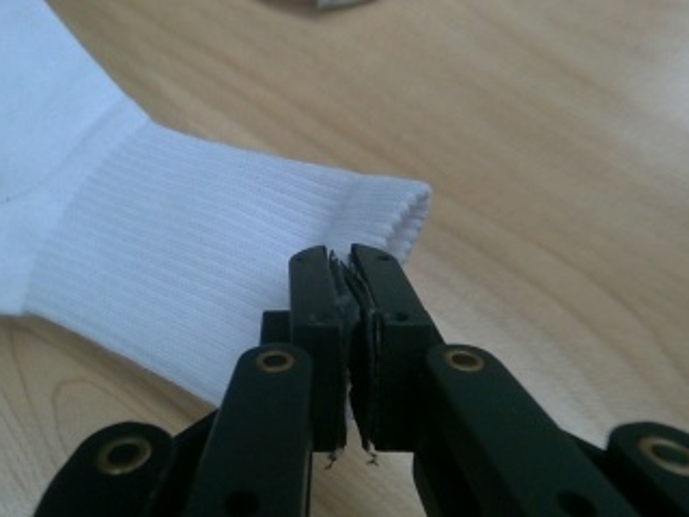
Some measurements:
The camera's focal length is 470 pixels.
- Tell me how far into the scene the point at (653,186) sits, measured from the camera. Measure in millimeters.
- It's roughly 175 millimeters from the lens.
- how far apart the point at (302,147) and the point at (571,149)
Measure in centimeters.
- Just about 10 centimeters.
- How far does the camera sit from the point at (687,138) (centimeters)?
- About 18 centimeters from the camera.
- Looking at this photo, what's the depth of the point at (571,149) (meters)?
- I'd say 0.18 meters.
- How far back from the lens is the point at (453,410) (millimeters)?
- Around 64 millimeters.
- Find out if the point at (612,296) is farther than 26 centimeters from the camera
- no
